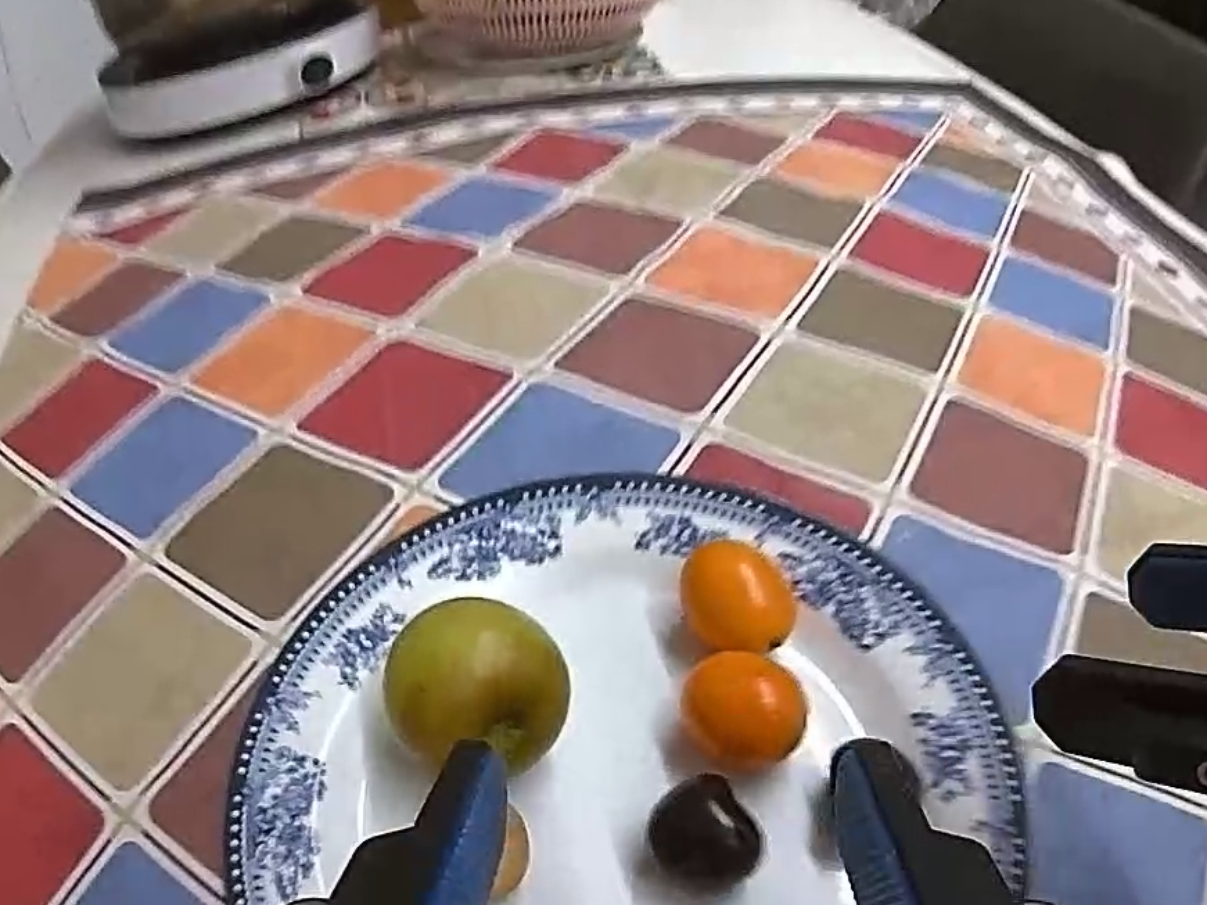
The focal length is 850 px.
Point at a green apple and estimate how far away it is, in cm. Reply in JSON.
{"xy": [476, 665], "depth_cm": 20.0}
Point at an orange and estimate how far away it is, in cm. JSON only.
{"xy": [737, 602], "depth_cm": 23.8}
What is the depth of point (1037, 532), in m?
0.296
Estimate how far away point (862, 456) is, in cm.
31.8
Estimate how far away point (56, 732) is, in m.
0.224
